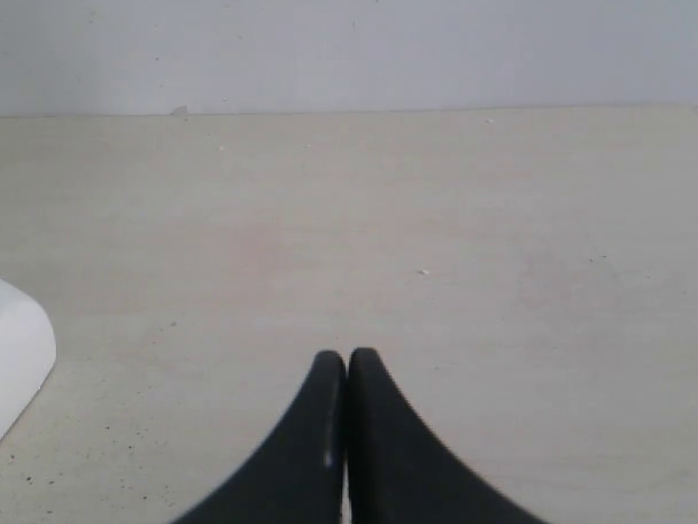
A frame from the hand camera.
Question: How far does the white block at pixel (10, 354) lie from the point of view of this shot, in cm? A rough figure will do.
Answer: Around 32 cm.

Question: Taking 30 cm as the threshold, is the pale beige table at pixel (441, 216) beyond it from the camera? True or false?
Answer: true

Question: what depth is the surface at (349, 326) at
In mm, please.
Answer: It's about 387 mm away.

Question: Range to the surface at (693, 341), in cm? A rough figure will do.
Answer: It's about 37 cm away.

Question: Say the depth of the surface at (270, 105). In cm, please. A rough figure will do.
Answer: The depth is 67 cm.

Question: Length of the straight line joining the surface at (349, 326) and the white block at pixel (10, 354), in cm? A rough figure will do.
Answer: ~20 cm

